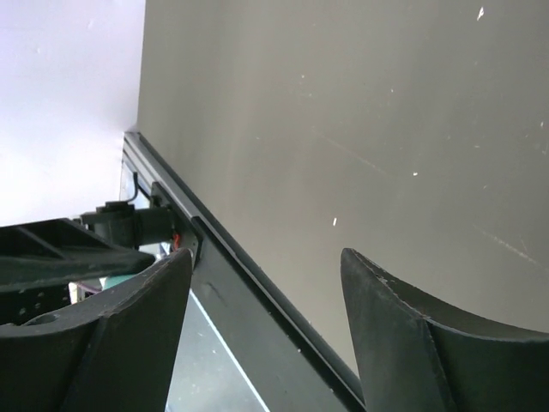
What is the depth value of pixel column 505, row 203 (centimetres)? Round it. About 21 centimetres from the camera.
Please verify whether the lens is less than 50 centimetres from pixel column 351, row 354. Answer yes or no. yes
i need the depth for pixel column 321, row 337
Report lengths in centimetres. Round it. 35 centimetres from the camera.
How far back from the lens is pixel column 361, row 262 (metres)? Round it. That's 0.12 metres.
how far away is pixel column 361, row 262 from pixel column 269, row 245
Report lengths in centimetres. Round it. My estimate is 28 centimetres.
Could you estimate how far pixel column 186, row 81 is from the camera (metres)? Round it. The camera is 0.51 metres from pixel column 186, row 81.
